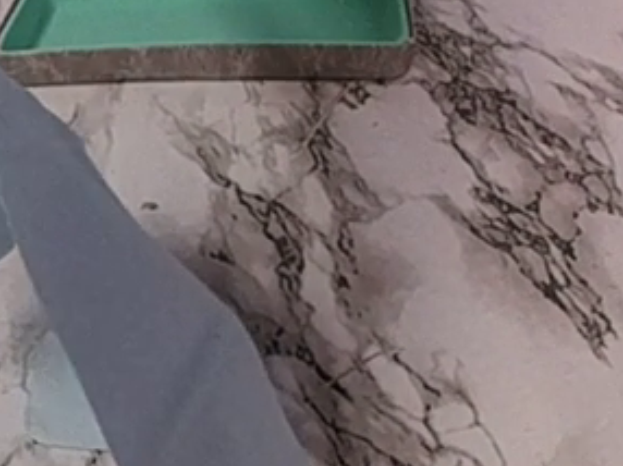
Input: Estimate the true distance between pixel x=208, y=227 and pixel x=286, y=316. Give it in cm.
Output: about 4.1 centimetres
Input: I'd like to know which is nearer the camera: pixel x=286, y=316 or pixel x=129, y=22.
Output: pixel x=286, y=316
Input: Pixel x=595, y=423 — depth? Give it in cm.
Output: about 18.6 centimetres
